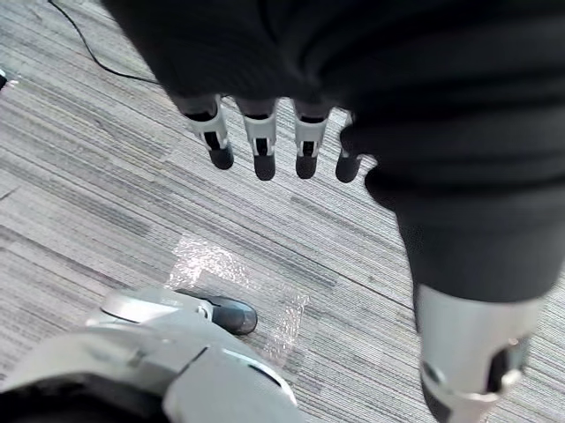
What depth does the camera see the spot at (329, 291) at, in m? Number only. 0.587
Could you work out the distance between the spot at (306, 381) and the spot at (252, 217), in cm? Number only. 36.2
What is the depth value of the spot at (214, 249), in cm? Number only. 57.3
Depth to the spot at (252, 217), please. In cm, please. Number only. 59.7
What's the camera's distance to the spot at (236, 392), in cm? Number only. 15.2
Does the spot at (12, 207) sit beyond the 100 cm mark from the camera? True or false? false
